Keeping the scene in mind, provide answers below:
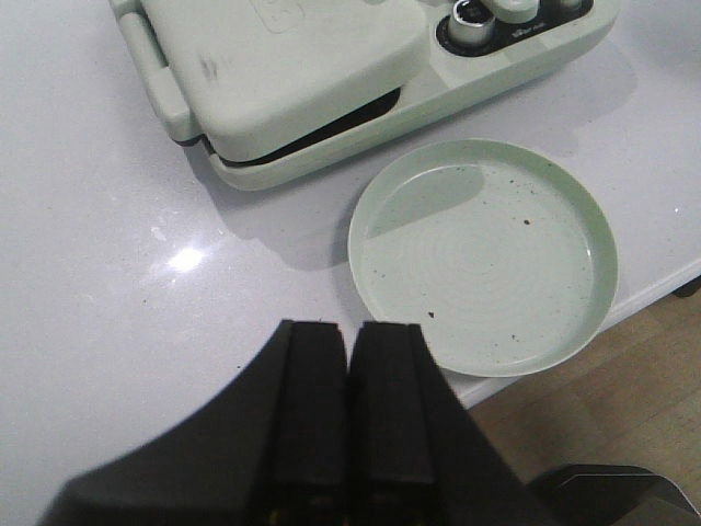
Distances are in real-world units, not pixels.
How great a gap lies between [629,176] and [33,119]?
0.493 m

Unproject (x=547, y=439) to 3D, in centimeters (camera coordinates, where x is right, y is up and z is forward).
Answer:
(38.1, -39.2, 105.5)

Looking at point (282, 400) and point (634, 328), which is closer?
point (282, 400)

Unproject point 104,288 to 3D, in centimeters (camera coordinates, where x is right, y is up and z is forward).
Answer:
(-17.7, -3.6, 38.8)

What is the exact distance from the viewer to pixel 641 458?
1034 mm

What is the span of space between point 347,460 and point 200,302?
12.65 inches

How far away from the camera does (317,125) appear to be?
0.356 meters

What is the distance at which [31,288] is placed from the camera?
0.389 metres

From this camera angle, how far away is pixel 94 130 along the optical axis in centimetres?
45.7

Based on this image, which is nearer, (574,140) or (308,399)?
(308,399)

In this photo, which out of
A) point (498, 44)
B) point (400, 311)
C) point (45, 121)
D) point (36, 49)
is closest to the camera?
point (400, 311)

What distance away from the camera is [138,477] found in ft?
0.210

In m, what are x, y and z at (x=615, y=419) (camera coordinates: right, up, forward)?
(0.520, -0.356, 1.070)

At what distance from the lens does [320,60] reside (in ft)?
1.119

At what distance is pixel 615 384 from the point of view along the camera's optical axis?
1.102m

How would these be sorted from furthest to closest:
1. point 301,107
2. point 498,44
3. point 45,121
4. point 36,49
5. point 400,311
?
point 36,49 > point 45,121 > point 498,44 > point 400,311 > point 301,107

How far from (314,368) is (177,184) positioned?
1.195ft

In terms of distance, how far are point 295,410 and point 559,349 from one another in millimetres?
303

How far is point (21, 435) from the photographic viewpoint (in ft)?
1.121

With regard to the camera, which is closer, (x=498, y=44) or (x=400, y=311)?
(x=400, y=311)

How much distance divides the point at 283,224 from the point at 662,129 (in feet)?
1.033

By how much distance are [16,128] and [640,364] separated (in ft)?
3.793

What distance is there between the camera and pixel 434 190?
1.355ft
